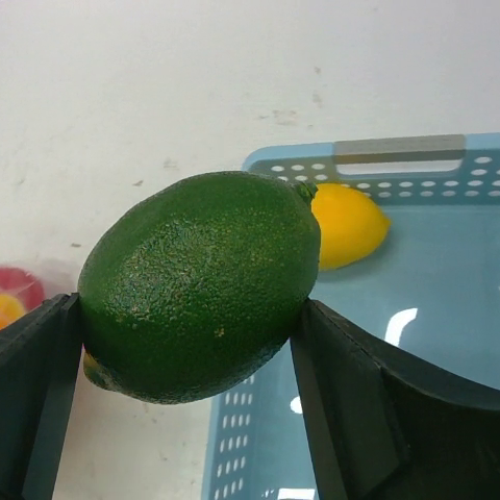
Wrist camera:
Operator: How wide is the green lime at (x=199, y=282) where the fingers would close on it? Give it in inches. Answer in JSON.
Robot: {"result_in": 2.7}
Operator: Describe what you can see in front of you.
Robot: A green, lime-like fruit is between my dark gripper fingers, above a pale surface and a blue plastic basket with a yellow fruit in it.
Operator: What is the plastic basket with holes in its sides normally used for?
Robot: It is normally used for holding or carrying things.
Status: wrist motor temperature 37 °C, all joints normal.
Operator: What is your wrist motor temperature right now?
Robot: My wrist motor temperature is 37 °C.
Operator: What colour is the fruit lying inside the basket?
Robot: Bright yellow.
